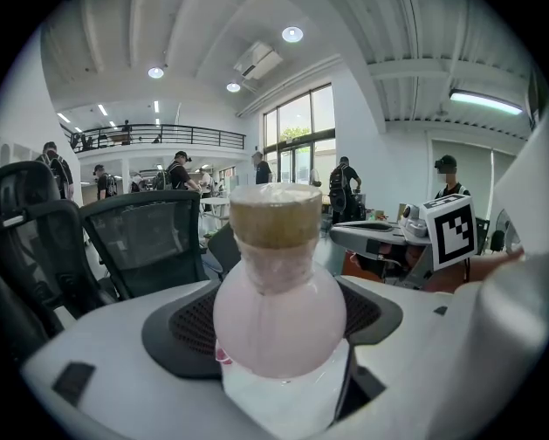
whats closer to the camera the point at (253, 97) or the bottle located at (279, 310)
The bottle located at (279, 310).
I need to know: is the point at (195, 209) nearer the camera than the point at (270, 153) is?
Yes.
depth from camera for the point at (335, 108)
~2.77 m.
Measure how far the bottle located at (279, 310) and the point at (365, 189) are from each other.
~3.76 m.
Could you check which is nearer to the camera, the point at (365, 189) or the point at (187, 113)?
The point at (365, 189).
Please tell me the depth of the point at (197, 116) as seen from the camera.
~3.92 m.
Estimate how far the point at (253, 97) lies from the point at (195, 209) in the physical scene.
~6.41 m.
